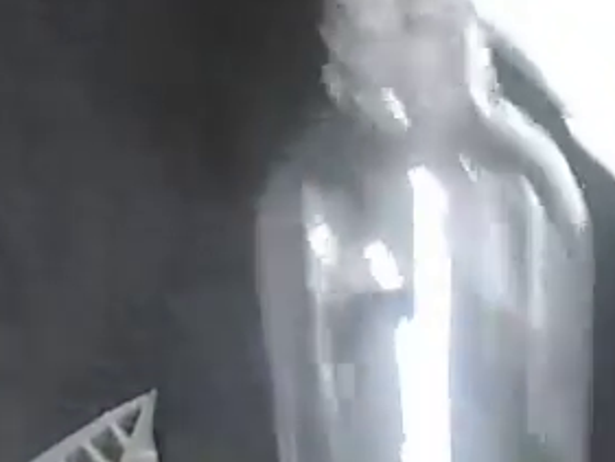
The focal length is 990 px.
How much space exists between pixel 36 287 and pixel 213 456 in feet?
0.140

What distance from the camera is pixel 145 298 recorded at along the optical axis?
0.522ft

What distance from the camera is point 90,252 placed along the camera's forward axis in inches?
6.12

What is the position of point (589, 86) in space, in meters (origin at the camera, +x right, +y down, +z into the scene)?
(0.041, -0.021, 0.148)

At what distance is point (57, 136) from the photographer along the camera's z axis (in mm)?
148

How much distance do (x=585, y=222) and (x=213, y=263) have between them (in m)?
0.059

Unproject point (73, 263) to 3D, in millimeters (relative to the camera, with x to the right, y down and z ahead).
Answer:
(-37, 5, 156)

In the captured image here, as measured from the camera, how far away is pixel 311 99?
0.485ft

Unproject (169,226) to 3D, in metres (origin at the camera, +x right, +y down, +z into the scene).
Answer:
(-0.022, -0.001, 0.155)

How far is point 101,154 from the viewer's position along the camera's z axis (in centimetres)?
14.9

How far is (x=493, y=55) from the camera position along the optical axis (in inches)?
5.76

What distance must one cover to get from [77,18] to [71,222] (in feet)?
0.102

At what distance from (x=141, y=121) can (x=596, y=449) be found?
3.79 inches

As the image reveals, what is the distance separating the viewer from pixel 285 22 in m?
0.143

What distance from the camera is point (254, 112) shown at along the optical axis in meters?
0.148

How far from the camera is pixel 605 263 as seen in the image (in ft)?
0.527
